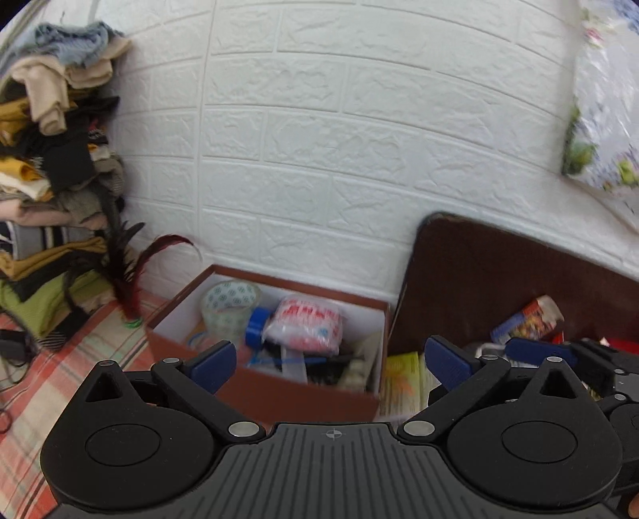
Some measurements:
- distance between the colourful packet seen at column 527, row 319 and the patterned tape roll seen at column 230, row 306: 42.5 cm
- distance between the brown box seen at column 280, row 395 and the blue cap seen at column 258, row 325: 9.4 cm
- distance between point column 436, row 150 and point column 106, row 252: 50.2 cm
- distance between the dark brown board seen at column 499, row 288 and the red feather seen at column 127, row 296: 55.6 cm
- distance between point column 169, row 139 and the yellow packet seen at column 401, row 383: 49.2 cm
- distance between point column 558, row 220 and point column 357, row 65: 33.3 cm
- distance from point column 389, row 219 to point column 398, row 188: 4.3 cm
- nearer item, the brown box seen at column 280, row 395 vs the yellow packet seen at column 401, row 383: the brown box
